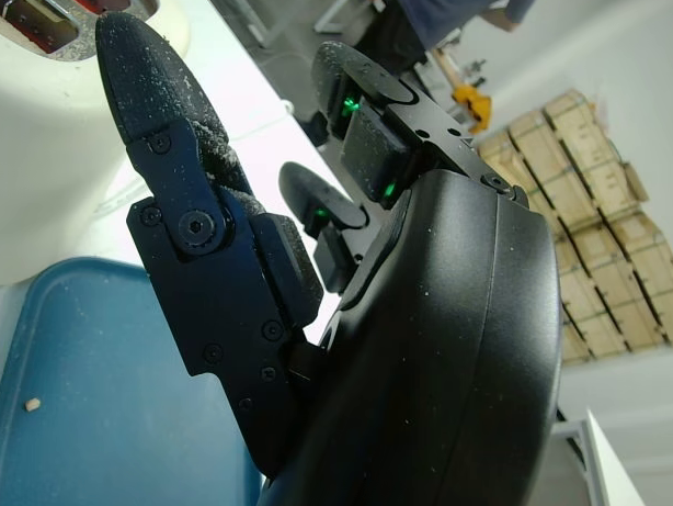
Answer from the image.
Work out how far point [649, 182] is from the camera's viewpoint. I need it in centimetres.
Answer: Around 292.8 centimetres.
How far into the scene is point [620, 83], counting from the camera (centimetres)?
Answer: Its depth is about 290.9 centimetres.
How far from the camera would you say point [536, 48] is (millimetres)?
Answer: Estimated at 3097 millimetres.
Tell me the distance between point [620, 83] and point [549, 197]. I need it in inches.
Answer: 44.8 inches or so.
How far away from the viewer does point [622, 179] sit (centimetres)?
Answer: 287.7 centimetres.
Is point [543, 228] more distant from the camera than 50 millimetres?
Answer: yes
